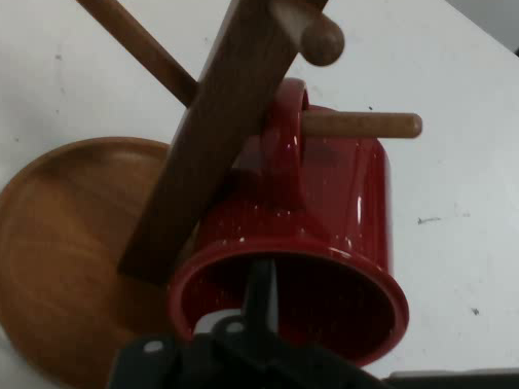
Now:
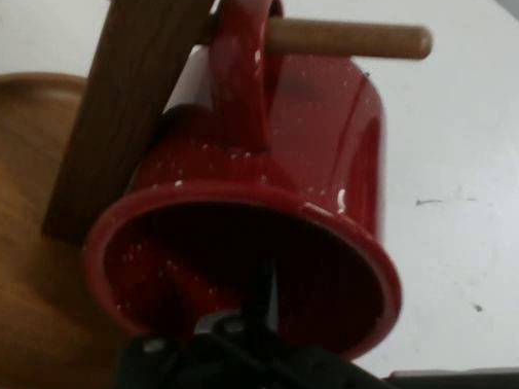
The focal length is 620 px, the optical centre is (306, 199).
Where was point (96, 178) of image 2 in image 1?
[166, 229]
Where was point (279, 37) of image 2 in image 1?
[310, 126]
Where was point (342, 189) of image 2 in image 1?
[360, 234]
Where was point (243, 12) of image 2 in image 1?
[282, 110]
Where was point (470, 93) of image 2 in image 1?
[461, 117]
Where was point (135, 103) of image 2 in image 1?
[202, 176]
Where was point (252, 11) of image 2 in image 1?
[289, 108]
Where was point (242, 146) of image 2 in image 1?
[284, 208]
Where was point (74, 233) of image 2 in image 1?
[144, 270]
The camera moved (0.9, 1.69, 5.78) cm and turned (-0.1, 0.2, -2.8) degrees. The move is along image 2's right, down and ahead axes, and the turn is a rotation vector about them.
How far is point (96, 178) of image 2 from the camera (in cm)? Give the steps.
Same point in image 1: (166, 229)
Lens distortion: small
Without the rotation = (166, 229) rotated by (0.1, -0.2, 2.8) degrees = (162, 221)
Shift in x = 162 − 96 = 66 px
Pixels from centre = 162 − 306 = -144 px
Depth = (focal length × move right − pixels from centre × move ahead) ÷ shift = (620 × 0.9 − (-144) × 5.78) ÷ 66 = (558 − (-832.32)) ÷ 66 = 1390.32 ÷ 66 = 21.1 cm
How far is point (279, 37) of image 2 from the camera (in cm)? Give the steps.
Same point in image 1: (310, 126)
Lens distortion: small
Without the rotation = (310, 126) rotated by (0.1, -0.2, 2.8) degrees = (311, 125)
Shift in y = 125 − 37 = 88 px
Pixels from centre = 125 − 199 = -74 px
Depth = (focal length × move down − pixels from centre × move ahead) ÷ shift = (620 × 1.69 − (-74) × 5.78) ÷ 88 = (1047.8 − (-427.72)) ÷ 88 = 1475.52 ÷ 88 = 16.8 cm
